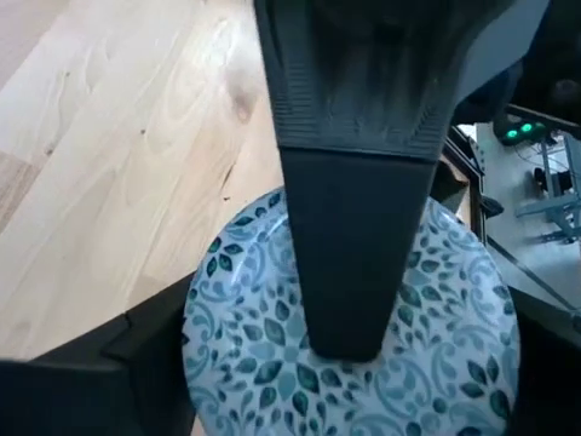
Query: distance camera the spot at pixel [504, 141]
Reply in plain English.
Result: Looking through the camera, the spot at pixel [504, 141] is about 135 inches away.
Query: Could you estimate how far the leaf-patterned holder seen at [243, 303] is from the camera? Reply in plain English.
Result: The leaf-patterned holder seen at [243, 303] sits 3 inches from the camera.
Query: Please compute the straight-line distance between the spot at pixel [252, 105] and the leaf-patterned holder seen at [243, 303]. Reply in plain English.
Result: The distance separating the spot at pixel [252, 105] and the leaf-patterned holder seen at [243, 303] is roughly 15 inches.
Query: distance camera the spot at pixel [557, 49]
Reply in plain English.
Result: The spot at pixel [557, 49] lies at roughly 5 inches from the camera.
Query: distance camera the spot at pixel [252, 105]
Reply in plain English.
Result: The camera sees the spot at pixel [252, 105] at a depth of 17 inches.
